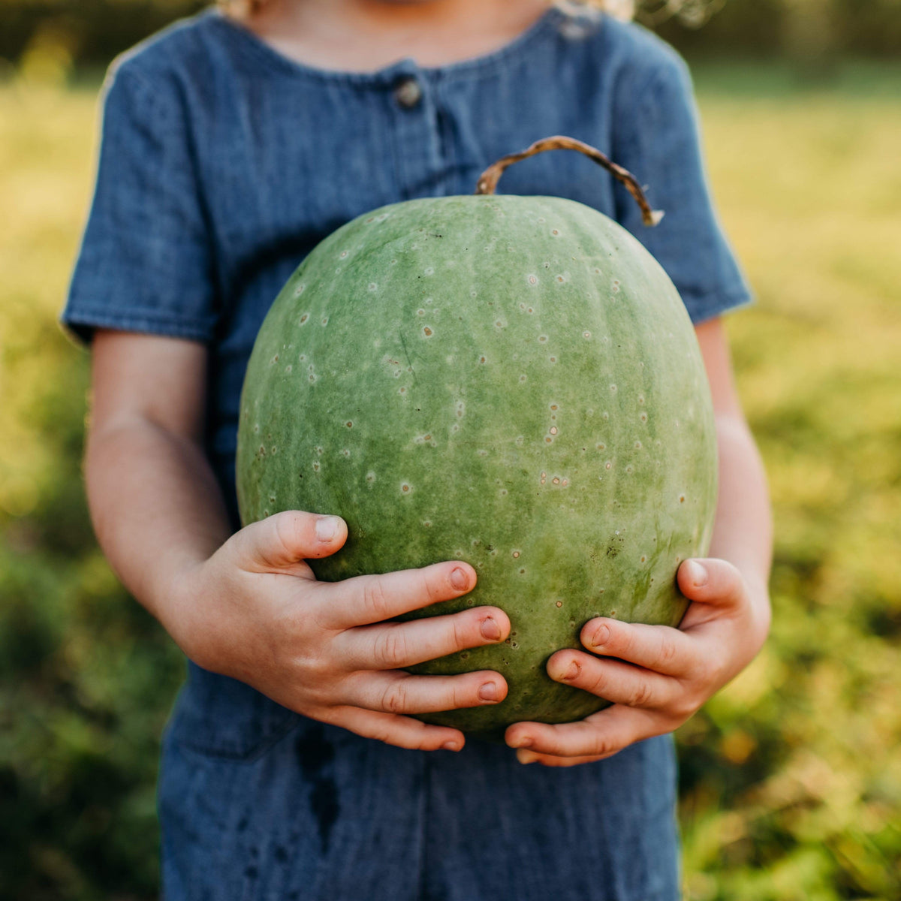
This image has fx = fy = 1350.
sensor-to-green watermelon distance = 47 cm
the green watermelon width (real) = 17 cm
